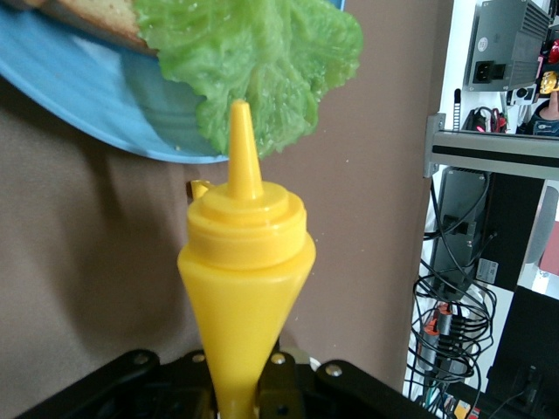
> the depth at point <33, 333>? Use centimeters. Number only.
14.1
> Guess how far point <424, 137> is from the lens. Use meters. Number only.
0.430
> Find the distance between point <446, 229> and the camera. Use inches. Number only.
20.6
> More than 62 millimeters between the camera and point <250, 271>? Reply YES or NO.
YES
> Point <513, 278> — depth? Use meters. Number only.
0.598
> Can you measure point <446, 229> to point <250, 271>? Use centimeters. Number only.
50.5
